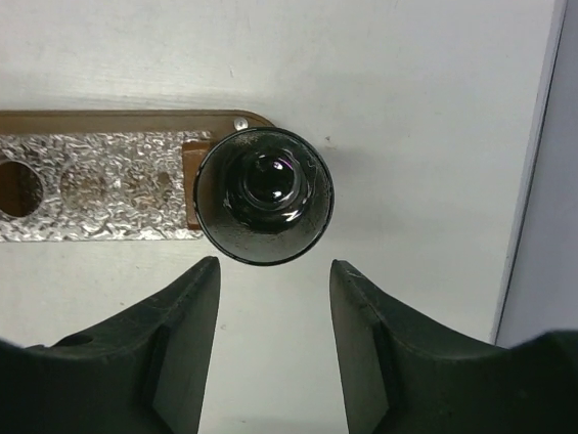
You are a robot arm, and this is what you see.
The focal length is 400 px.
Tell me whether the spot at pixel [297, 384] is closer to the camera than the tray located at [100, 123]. Nope
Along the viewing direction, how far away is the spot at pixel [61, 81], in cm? 34.7cm or so.
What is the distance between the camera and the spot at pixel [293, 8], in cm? Estimated at 34.0cm.
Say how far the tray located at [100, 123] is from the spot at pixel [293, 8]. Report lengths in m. Around 0.188m, point to point.
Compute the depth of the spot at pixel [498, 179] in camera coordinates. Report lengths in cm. Its depth is about 37.5cm.
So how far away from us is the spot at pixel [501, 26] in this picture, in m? It's about 0.347m away.
